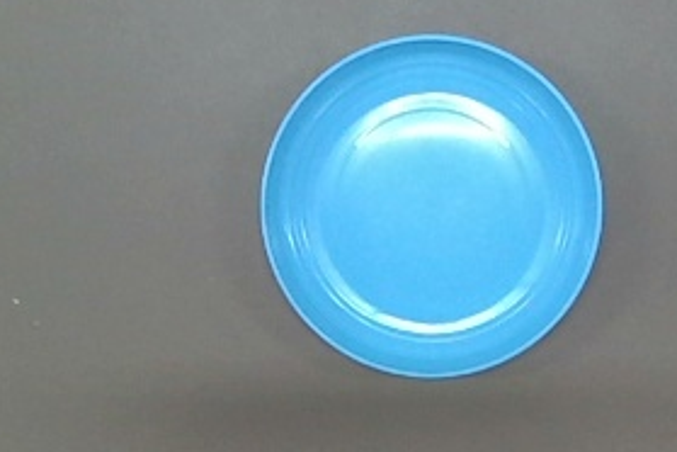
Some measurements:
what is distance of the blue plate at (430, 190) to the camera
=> about 22.0 in
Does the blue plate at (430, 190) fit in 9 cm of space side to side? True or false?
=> false
